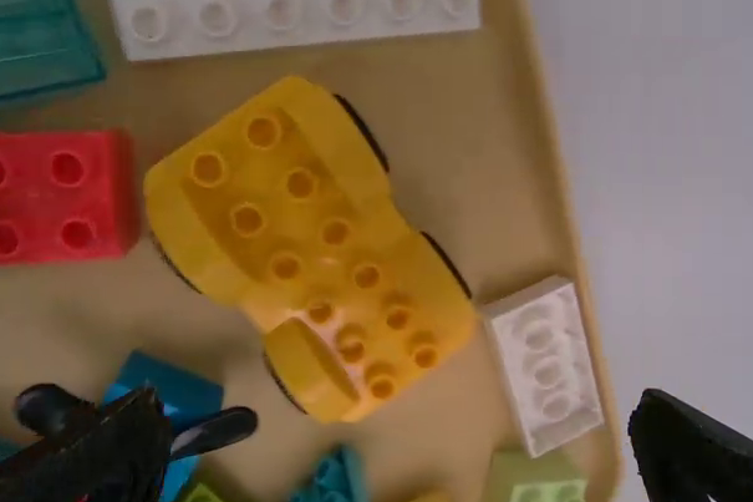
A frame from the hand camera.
L/R offset to the small white brick at (545, 365) from the tips? In mm, please. A rough figure will do. Answer: 55 right
On the wrist camera, does the arm need to shift up or down to be pointed dead at the red brick at (60, 198)? Answer: up
How far does the hand need to go straight ahead to be even with the small white brick at (545, 365)? In mm, please. A rough figure will do. Just the number. Answer: 70
please estimate depth for the red brick at (60, 198)
In mm, please. A rough figure will do. Just the number. Answer: 118
What direction, left or right, puts the gripper in line with the red brick at (60, 198)? Answer: left
